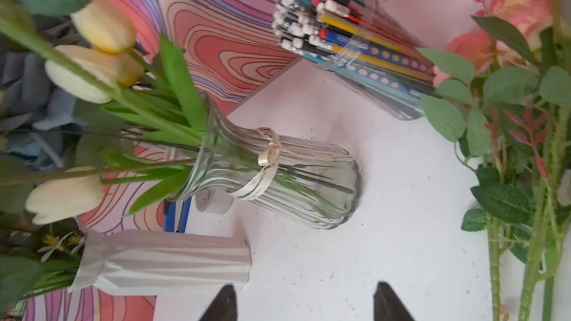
**Should you shift left or right to be lined up with the white vase at (133,262)?**
Left

**find the forward offset of the white vase at (133,262) from the fingertips along the gripper's pointing direction**
Approx. 220 millimetres

